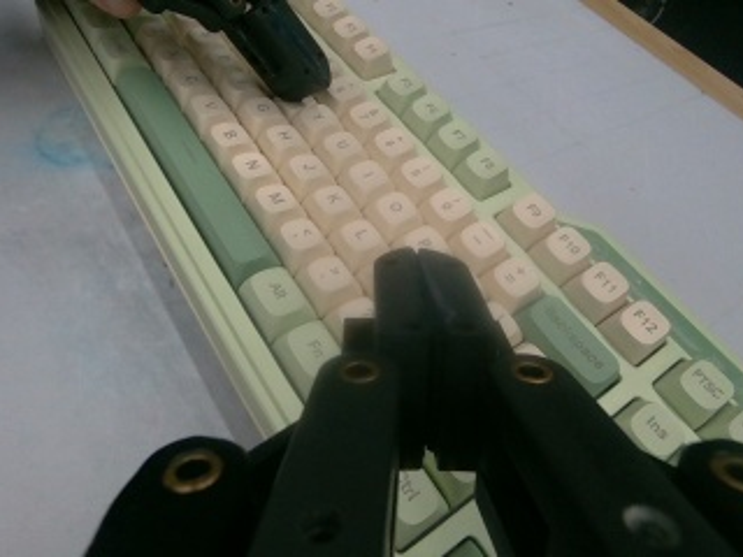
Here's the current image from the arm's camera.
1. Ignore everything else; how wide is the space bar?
16 millimetres
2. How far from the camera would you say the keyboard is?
189 millimetres
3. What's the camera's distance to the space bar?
171 millimetres
